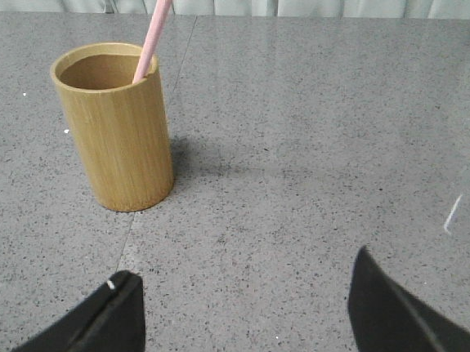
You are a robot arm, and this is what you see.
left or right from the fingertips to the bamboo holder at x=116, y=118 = left
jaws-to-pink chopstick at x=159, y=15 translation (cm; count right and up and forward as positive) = [-6, 8, 19]
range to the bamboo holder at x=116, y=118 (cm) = 31
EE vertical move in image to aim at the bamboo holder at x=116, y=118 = up
